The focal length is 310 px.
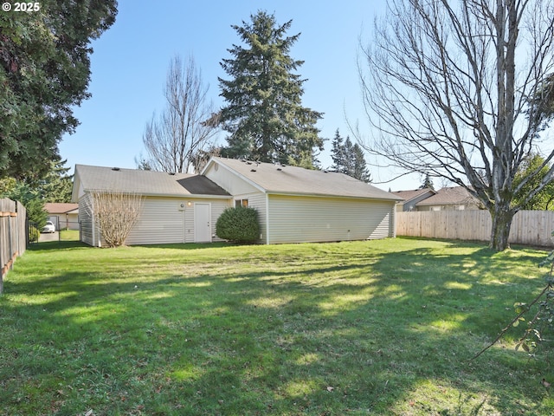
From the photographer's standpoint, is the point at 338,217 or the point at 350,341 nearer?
the point at 350,341

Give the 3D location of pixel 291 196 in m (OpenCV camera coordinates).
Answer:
(0.66, -0.54, 14.33)

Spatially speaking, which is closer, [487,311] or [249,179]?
[487,311]

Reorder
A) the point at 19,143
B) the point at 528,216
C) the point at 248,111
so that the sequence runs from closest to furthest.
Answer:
the point at 19,143 < the point at 528,216 < the point at 248,111

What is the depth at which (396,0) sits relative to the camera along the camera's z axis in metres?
10.9

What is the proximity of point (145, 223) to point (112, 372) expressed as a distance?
11.9 m

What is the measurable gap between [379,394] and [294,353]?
90 centimetres

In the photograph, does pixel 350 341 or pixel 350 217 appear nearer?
pixel 350 341

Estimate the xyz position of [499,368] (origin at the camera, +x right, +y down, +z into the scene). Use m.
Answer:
(2.07, 1.50, 2.89)

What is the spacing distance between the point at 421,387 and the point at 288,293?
2.89m

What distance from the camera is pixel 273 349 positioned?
124 inches

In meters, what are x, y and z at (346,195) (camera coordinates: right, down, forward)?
(3.55, -0.64, 15.83)

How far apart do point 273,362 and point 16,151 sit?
670 cm

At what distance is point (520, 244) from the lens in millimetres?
13898

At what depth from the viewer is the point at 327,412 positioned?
2211 mm

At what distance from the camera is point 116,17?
11992mm

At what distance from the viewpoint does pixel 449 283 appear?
20.0 feet

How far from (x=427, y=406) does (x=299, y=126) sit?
28.2m

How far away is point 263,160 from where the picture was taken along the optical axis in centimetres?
2752

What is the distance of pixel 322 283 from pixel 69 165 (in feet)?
144

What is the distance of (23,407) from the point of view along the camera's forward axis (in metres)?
2.13

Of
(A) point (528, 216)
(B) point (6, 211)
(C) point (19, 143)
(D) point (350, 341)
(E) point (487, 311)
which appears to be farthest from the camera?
(A) point (528, 216)

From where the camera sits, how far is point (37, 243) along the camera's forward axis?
1479cm
